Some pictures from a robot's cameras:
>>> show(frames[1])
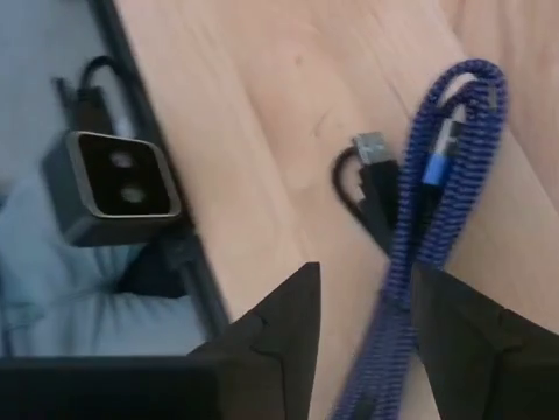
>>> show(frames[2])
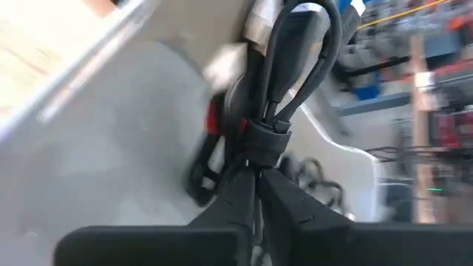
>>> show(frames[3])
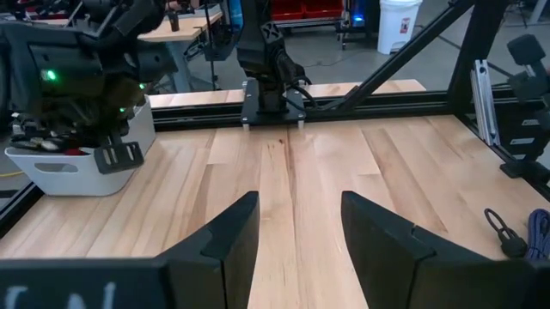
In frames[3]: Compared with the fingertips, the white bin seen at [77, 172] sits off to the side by 287 mm to the left.
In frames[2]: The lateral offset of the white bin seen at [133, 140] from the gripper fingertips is 68 mm to the left.
